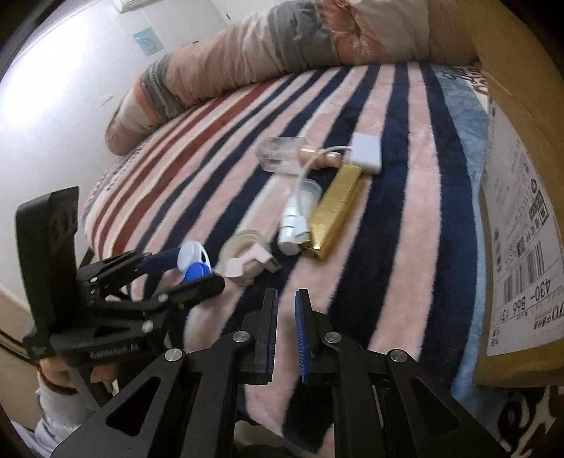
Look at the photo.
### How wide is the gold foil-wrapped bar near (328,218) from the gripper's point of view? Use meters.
Looks like 0.024 meters.

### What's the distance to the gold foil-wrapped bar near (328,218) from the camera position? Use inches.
6.0 inches or so.

